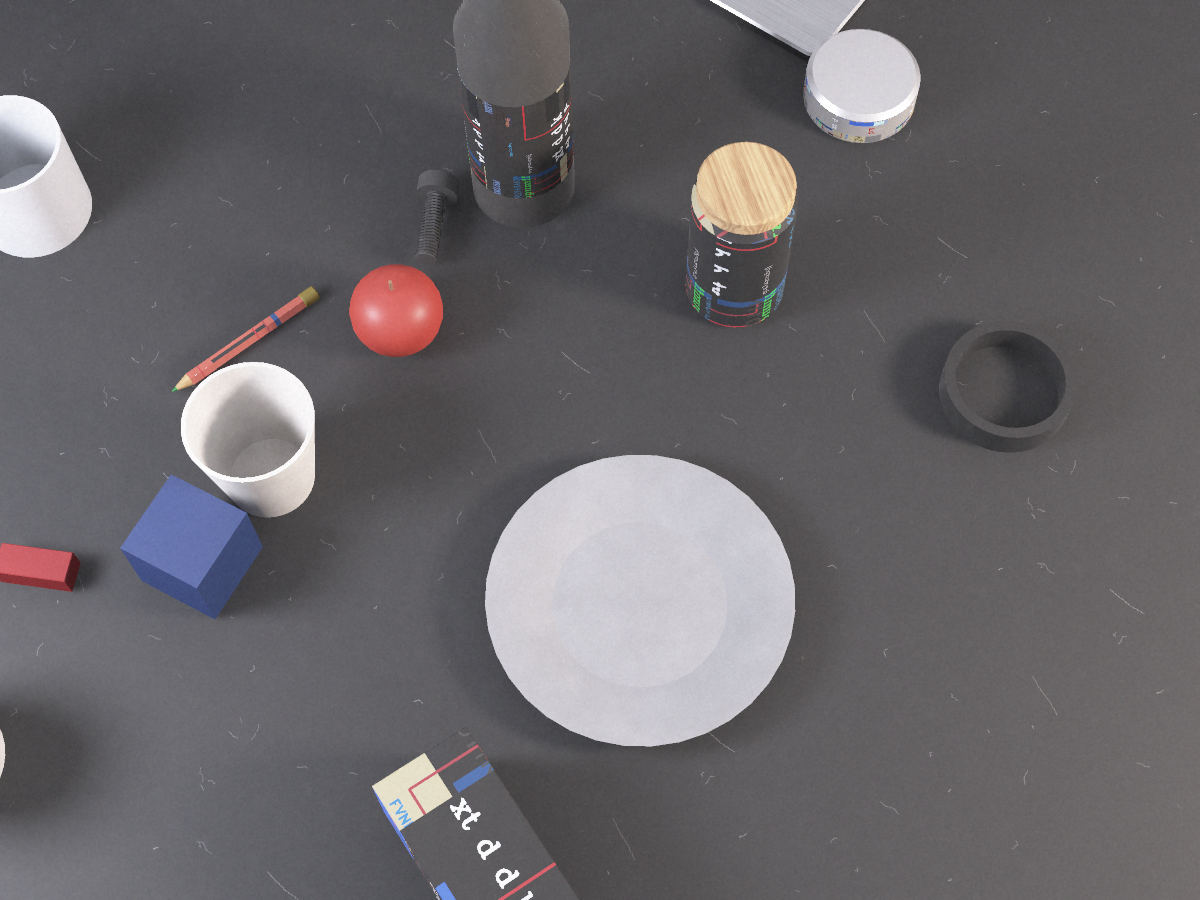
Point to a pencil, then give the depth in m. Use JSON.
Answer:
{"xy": [248, 338], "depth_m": 1.294}

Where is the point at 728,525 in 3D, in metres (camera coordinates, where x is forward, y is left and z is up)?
(1.228, -0.087, -0.051)

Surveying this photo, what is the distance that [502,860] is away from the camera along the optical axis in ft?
3.516

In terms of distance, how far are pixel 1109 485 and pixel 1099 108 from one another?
315 millimetres

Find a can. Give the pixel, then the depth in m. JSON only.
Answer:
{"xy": [861, 85], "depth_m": 1.352}

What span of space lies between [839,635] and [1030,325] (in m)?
0.264

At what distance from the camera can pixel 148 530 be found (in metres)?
1.179

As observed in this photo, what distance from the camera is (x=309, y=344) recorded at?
4.275 feet

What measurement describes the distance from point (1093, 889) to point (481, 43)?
0.658 m

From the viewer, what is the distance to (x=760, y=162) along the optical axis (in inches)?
47.25

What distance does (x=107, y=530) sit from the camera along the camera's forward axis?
1.243m

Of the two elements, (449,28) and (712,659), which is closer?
(712,659)

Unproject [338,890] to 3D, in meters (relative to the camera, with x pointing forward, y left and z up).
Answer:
(1.139, 0.164, -0.275)

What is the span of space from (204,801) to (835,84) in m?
0.682

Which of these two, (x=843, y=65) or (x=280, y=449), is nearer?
(x=280, y=449)

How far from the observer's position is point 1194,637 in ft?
3.953

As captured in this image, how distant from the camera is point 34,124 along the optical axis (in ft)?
4.323

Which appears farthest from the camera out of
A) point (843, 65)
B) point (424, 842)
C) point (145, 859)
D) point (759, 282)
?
point (843, 65)

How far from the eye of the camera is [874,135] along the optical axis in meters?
1.360
